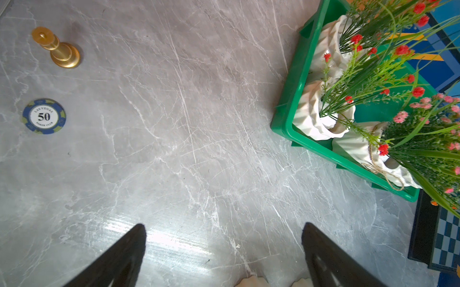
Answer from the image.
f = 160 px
The side-to-side move that centers the gripper on the blue poker chip is 22.2 cm left.
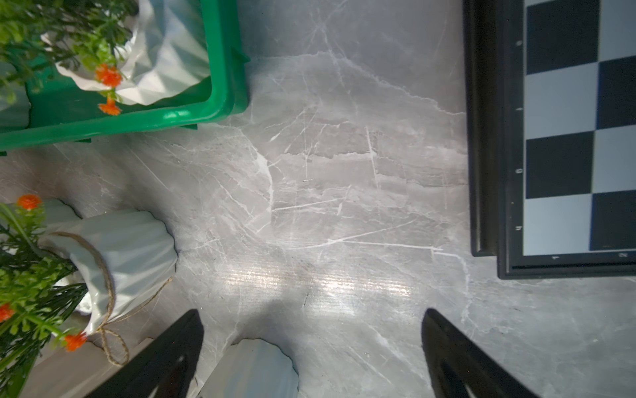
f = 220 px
The side-to-side move that centers the gripper on the chequered board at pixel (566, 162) is 15.6 cm right.
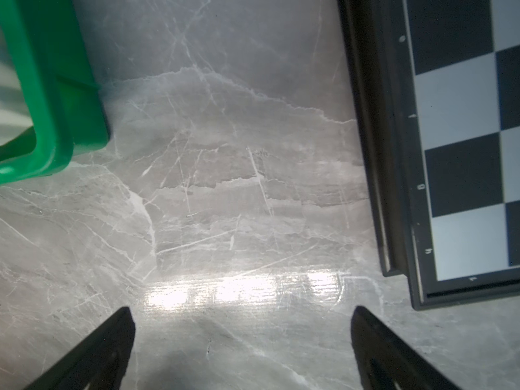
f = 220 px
The side-to-side move that centers the gripper on the chequered board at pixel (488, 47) is 11.7 cm right.
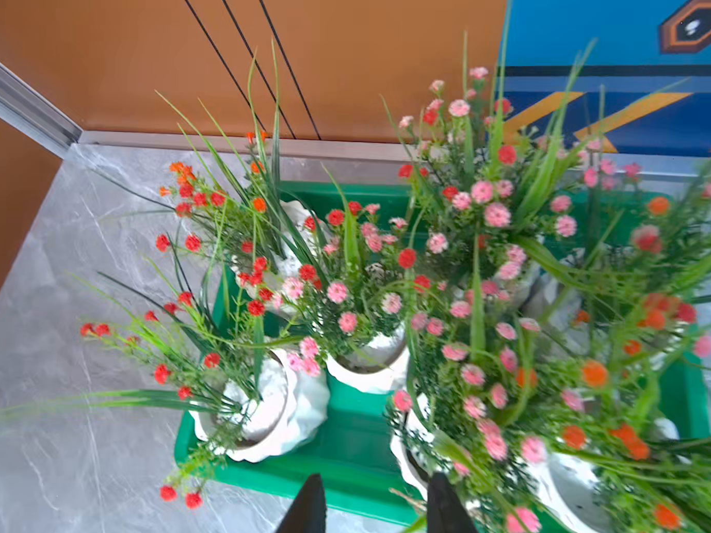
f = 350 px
The side-to-side move that centers the gripper on the pot at pixel (284, 420) is 7.0 cm left.
